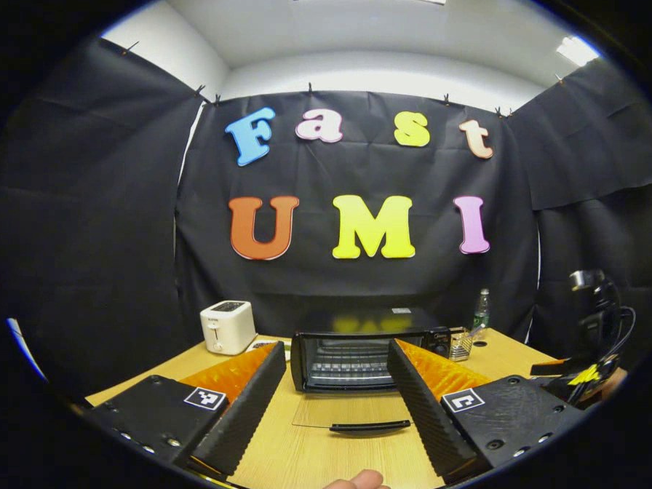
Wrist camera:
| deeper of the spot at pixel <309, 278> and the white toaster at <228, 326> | spot at pixel <309, 278> |
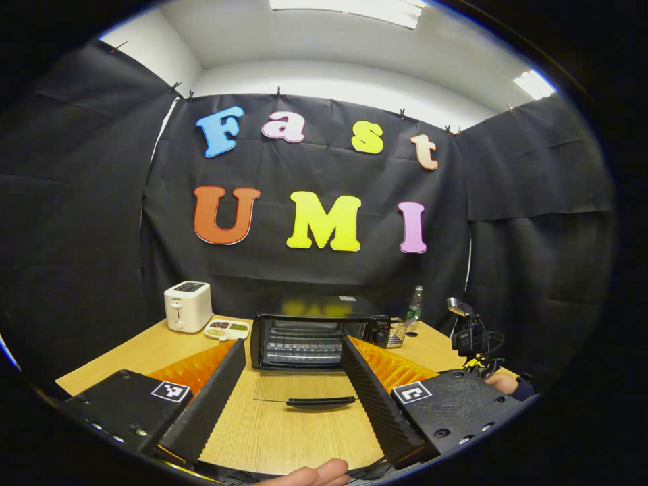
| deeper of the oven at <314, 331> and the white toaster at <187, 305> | oven |
